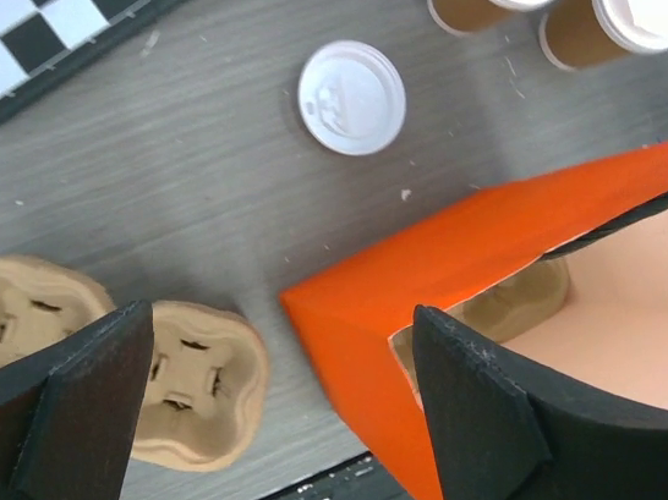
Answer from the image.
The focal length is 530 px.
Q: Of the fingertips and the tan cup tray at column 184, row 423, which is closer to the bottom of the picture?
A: the tan cup tray at column 184, row 423
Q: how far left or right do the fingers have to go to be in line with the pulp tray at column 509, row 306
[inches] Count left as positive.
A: -7.1
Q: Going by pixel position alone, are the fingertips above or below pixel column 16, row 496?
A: above
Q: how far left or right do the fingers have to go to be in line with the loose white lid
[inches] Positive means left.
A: -2.1
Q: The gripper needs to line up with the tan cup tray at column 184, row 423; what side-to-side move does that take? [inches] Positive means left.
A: +2.8
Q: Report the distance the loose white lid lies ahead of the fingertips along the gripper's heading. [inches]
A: 11.6
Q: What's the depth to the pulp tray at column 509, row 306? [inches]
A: 16.7
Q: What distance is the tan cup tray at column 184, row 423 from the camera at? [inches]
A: 14.7
